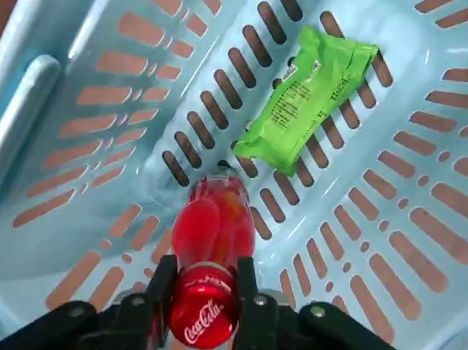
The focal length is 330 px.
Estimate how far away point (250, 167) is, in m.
0.30
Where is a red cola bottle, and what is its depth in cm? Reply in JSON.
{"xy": [211, 236], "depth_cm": 16.7}
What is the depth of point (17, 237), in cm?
17.5
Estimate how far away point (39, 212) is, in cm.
18.8
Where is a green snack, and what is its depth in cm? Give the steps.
Position in the image: (307, 99)
Edge pixels: (268, 163), (343, 37)
Span in pixels = √((343 − 268)² + (163 − 37)²) = 147 px
Actual span ≈ 11.4 cm
Depth = focal length × actual span ÷ span in pixels = 330 × 11.4 ÷ 147 = 25.6 cm
